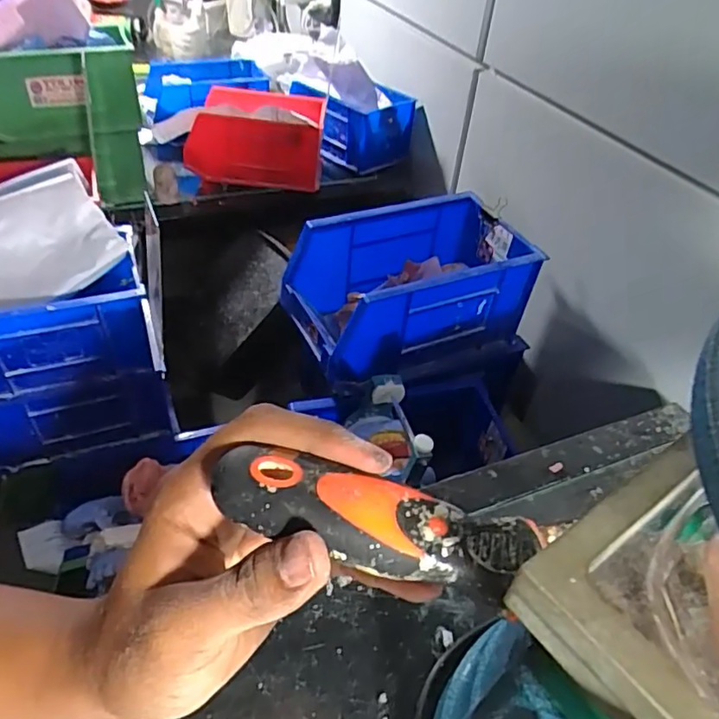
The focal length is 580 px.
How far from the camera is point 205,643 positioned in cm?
18.9

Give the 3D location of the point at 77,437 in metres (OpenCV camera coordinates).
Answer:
(-0.246, 0.068, 0.503)

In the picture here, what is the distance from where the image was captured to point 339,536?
18.5 centimetres

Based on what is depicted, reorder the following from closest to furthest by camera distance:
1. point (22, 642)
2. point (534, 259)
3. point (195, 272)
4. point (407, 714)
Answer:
point (22, 642), point (407, 714), point (534, 259), point (195, 272)

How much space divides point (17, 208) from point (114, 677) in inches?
15.19

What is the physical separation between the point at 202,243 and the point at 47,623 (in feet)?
1.647

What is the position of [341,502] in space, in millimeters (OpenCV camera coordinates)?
(-6, 47, 190)

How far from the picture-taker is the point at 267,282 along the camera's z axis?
0.642 meters

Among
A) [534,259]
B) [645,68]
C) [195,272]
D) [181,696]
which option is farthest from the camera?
[645,68]

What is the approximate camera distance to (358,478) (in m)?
0.197

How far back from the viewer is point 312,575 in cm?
17.4

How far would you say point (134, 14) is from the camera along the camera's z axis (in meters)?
1.021

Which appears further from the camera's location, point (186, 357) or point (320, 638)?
point (186, 357)

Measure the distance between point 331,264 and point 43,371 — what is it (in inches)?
10.99

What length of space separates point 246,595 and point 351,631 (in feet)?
0.550

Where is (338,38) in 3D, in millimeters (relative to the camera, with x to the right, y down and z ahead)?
(-28, -428, 768)

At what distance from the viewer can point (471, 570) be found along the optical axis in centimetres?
18.5

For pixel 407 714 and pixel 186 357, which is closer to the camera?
pixel 407 714

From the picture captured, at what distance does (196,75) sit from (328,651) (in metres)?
0.733

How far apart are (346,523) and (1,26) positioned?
2.121 ft

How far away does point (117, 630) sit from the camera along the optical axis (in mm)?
200

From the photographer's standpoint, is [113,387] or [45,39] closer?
[113,387]

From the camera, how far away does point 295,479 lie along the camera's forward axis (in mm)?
193
